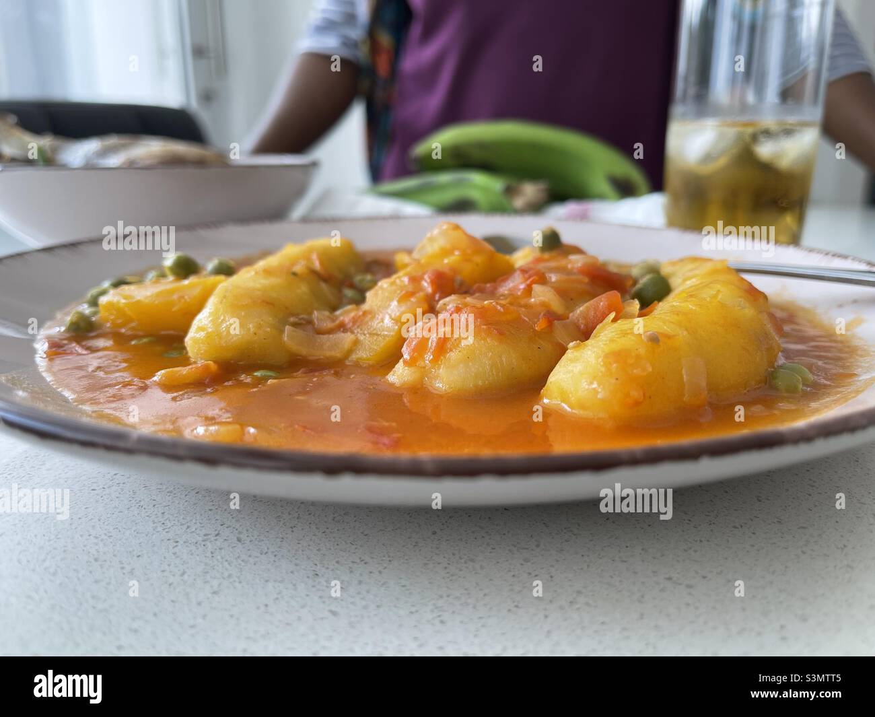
1. Width of the chopped onion piece at pixel <318, 344> please. In centimeters, please. Roughly is fine. Number only.
1
